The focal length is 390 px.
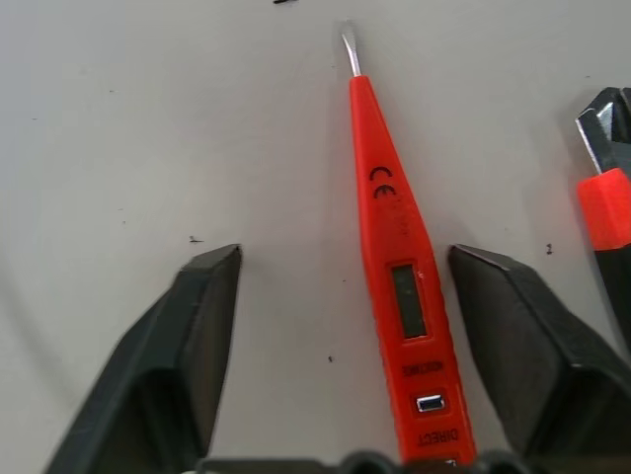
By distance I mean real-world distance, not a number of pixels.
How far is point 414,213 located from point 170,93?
7.5cm

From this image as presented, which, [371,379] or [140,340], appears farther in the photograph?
[371,379]

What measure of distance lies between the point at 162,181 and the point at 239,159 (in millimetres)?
22

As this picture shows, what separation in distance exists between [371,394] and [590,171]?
81 mm

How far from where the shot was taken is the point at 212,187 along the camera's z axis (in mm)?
107

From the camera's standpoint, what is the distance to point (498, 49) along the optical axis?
0.11 metres

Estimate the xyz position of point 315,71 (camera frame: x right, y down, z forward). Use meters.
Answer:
(0.000, -0.045, 0.107)

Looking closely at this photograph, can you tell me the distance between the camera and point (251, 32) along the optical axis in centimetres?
10.9

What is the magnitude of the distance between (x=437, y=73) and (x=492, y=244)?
48 millimetres

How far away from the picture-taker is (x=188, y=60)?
0.359 feet

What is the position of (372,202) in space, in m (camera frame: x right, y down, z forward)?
(0.014, -0.008, 0.097)

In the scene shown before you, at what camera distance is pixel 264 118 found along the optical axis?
10.7 centimetres

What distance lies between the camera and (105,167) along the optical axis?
109 mm

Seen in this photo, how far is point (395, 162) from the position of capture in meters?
0.10

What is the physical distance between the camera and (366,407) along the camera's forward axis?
9.8 cm

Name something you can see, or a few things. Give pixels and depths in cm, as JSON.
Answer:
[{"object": "slim orange tester screwdriver", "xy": [400, 286], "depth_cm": 9.3}]

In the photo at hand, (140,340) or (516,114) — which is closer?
(140,340)
